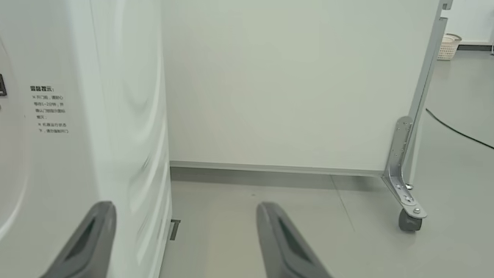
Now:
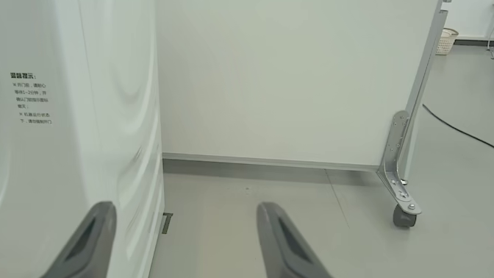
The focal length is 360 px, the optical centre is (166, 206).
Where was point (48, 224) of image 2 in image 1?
[63, 229]
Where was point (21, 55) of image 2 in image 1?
[40, 70]
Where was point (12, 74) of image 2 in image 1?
[31, 87]
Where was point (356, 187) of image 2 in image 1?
[361, 193]
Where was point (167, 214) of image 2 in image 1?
[175, 220]
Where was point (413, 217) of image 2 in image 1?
[419, 221]
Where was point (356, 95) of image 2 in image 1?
[359, 101]
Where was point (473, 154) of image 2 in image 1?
[477, 158]
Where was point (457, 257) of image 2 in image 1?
[463, 260]
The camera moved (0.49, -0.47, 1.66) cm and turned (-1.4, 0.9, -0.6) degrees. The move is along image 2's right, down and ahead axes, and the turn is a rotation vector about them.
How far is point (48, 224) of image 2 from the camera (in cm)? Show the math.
In image 1: (63, 229)
Lens distortion: small
With the camera's turn undone = (63, 229) rotated by (1.4, -0.9, 0.6) degrees = (57, 219)
Disparity in x = 57 − 48 = 9 px, too small to triangulate
Depth by eye ≈ 38.6 cm
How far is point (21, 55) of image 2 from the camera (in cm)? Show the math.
In image 1: (40, 70)
Lens distortion: small
With the camera's turn undone = (40, 70) rotated by (1.4, -0.9, 0.6) degrees = (34, 58)
Disparity in x = 34 − 21 = 13 px
Pixels from centre = 34 − 166 = -132 px
Depth = (focal length × move right − pixels from centre × move ahead) / disparity = (360 × 0.49 − (-132) × 1.66) / 13 = (176.4 − (-219.12)) / 13 = 395.52 / 13 = 30.4 cm
